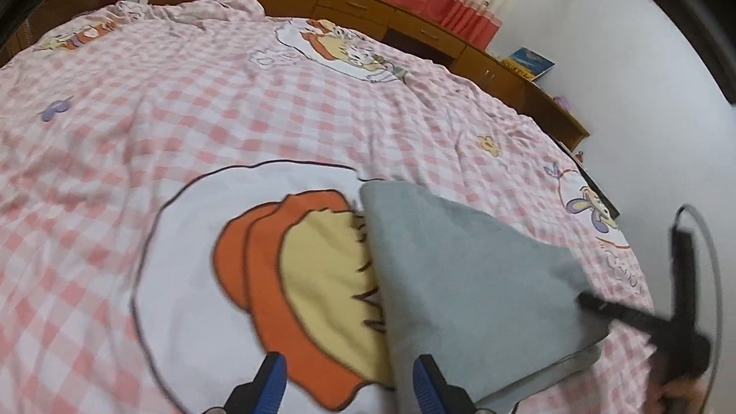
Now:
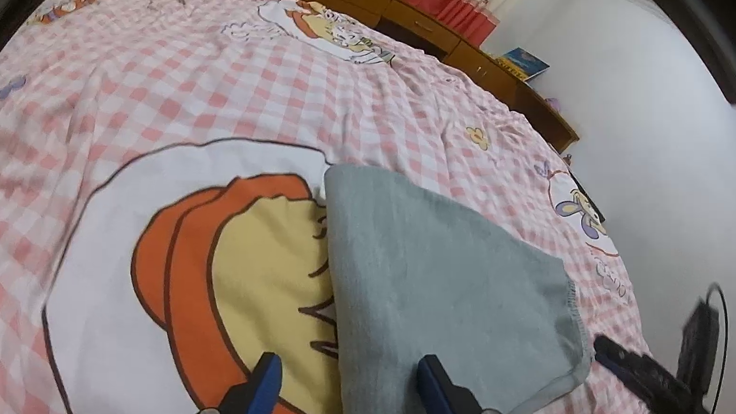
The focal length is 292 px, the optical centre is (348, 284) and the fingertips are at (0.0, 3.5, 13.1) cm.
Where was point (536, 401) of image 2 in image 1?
[552, 375]
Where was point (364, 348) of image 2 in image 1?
[405, 321]
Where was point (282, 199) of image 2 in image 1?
[328, 212]
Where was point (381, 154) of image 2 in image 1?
[404, 169]
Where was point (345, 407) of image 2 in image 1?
[393, 372]
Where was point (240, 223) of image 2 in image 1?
[298, 231]
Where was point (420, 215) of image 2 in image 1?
[441, 219]
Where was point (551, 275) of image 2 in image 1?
[562, 269]
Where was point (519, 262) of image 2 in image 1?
[531, 257]
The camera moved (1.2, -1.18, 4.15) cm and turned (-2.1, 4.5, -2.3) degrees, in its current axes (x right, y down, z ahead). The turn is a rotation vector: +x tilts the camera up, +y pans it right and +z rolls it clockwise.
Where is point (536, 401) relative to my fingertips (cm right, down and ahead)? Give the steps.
In image 1: (552, 375)
Lens distortion: too large to triangulate
Estimated depth ≈ 19.4 cm
Right of the camera ≈ 15.9 cm
Down from the camera ≈ 9.9 cm
Offset = (right, down, depth) - fingertips = (15.9, 9.9, 19.4) - (0.0, 3.5, 13.1) = (15.9, 6.4, 6.3) cm
Between the fingers? no
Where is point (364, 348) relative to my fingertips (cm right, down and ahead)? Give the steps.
In image 1: (405, 321)
Lens distortion: small
Corrected for the turn = (405, 321) rotated by (2.1, -4.5, 2.3) degrees = (380, 312)
Disparity in y = 312 - 348 = -36 px
Pixels from centre = 312 - 284 = 28 px
Depth = (focal length · move down - pixels from centre · move ahead) / disparity = (292 · (-1.18) - 28 · 4.15) / (-36) = (-344.56 - 116.2) / (-36) = -460.76 / (-36) = 12.8 cm
Right of the camera = (x - centre x) · depth / focal length = (364 - 348) · 12.8 / 292 = 0.7 cm
Down from the camera = (y - centre y) · depth / focal length = (348 - 284) · 12.8 / 292 = 2.8 cm
Offset = (right, down, depth) - fingertips = (0.7, 2.8, 12.8) - (0.0, 3.5, 13.1) = (0.7, -0.7, -0.3) cm
Between the fingers? yes
